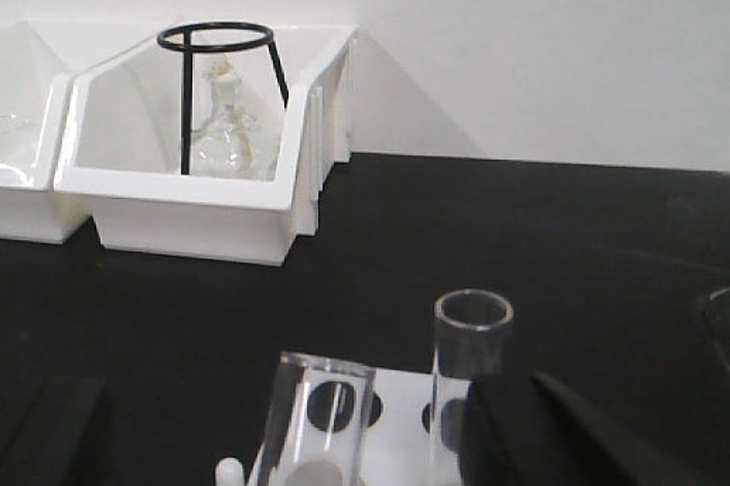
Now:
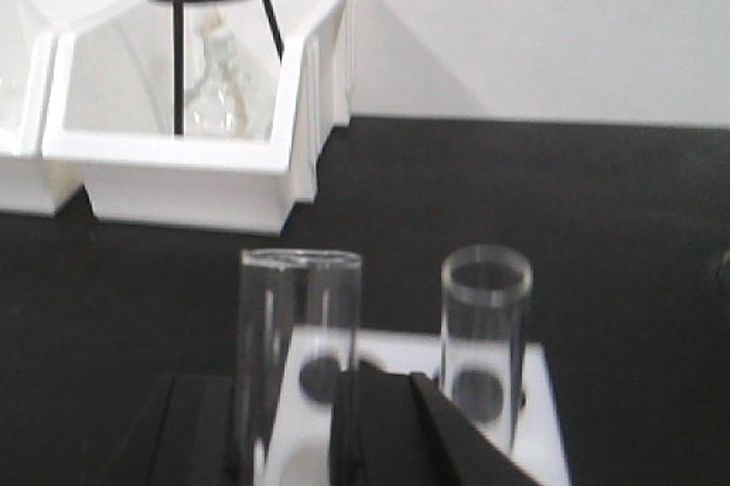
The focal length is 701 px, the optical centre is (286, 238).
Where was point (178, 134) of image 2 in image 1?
[185, 174]
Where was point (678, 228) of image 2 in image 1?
[666, 268]
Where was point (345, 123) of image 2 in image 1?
[346, 160]
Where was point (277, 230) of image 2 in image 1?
[279, 261]
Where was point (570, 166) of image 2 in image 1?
[563, 207]
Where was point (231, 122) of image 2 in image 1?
[235, 158]
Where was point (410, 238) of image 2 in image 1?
[407, 273]
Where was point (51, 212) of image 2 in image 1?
[59, 239]
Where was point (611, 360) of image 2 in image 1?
[600, 395]
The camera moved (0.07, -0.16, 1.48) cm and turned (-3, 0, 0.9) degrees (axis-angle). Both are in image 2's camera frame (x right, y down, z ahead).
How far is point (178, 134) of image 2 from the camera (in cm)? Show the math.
In image 1: (185, 174)
Lens distortion: small
Without the rotation = (185, 174) rotated by (3, 0, -0.9) degrees = (183, 138)
Shift in x = 183 - 178 = 5 px, too small to triangulate
Depth: about 46.1 cm
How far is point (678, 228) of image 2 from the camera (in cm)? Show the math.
In image 1: (666, 268)
Lens distortion: small
Without the rotation = (666, 268) rotated by (3, 0, -0.9) degrees = (666, 225)
Shift in x = 666 - 678 = -12 px
Pixels from centre = 666 - 286 = 380 px
Depth = (focal length * move right - pixels from centre * move ahead) / shift = (701 * 0.07 - 380 * 1.48) / (-12) = (49.07 - 562.4) / (-12) = -513.33 / (-12) = 42.8 cm
